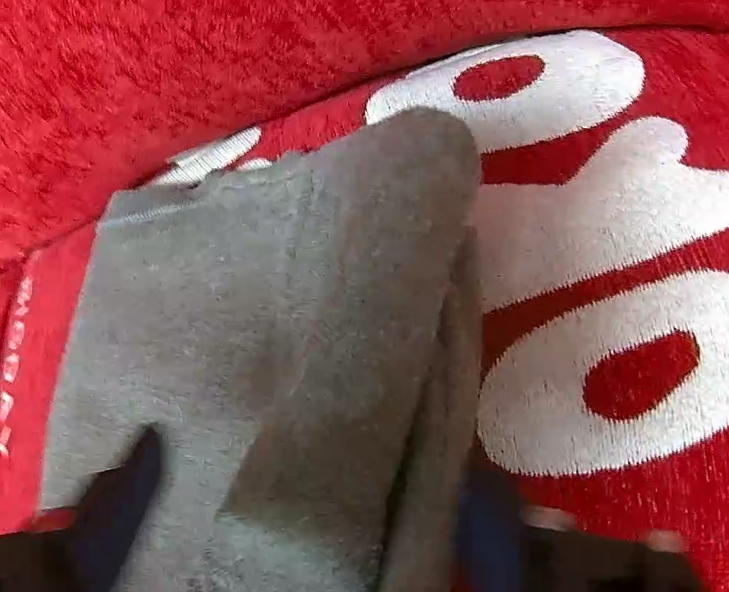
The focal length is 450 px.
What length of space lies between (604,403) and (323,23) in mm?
166

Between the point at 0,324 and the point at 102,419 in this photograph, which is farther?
the point at 0,324

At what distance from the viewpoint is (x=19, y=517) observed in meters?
0.235

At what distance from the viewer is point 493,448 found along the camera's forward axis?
0.135 metres

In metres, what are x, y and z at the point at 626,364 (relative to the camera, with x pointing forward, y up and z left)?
(0.126, -0.021, -0.086)

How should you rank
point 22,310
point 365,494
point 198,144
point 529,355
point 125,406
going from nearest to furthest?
point 365,494 → point 529,355 → point 125,406 → point 198,144 → point 22,310

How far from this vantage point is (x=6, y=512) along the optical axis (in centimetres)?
24.7

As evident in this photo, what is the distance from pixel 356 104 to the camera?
0.632 ft

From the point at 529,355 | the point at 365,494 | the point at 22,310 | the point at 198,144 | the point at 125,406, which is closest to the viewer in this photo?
the point at 365,494

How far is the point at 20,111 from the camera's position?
0.167 meters

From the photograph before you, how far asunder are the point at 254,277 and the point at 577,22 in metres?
0.175

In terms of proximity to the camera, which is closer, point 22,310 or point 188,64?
point 188,64

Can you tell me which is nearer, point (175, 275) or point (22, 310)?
point (175, 275)

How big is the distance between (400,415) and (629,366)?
0.259ft

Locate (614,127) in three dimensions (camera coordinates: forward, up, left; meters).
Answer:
(0.152, 0.068, -0.104)

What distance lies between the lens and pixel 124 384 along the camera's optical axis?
0.596 ft

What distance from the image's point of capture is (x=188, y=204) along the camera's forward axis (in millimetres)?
200

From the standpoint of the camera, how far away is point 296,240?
0.174m

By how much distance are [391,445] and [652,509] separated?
0.089m

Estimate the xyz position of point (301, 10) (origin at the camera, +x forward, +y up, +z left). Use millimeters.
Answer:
(141, 107, 19)

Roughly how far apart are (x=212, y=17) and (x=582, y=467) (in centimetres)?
20.3

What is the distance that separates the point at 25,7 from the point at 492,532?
238 millimetres

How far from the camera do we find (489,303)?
0.503ft
